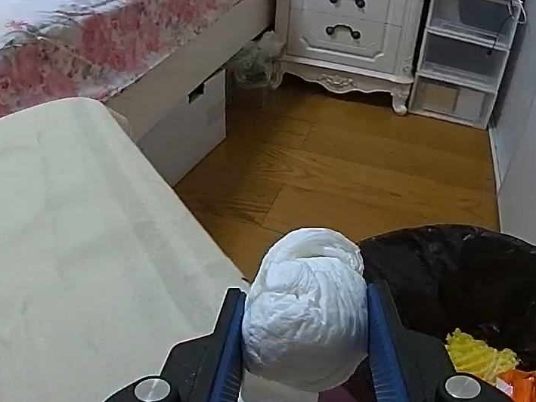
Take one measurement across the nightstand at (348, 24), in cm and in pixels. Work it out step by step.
True size ≈ 49.7 cm
Edge pixels: (277, 10), (417, 38)
Apparent size = √((417 - 277)² + (38 - 10)²) = 143 px
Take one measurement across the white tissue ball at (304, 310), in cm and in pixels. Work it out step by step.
True size ≈ 2.8 cm
Edge pixels: (245, 310), (366, 310)
Apparent size = 366 - 245 = 121 px
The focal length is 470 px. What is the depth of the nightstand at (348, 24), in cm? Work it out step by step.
Depth = focal length × true size / apparent size = 470 × 49.7 / 143 = 163.3 cm
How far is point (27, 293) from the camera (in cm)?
18.5
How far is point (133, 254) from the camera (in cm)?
21.2
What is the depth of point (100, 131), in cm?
29.8
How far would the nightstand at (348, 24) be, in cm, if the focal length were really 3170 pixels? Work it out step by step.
Depth = focal length × true size / apparent size = 3170 × 49.7 / 143 = 1101.7 cm
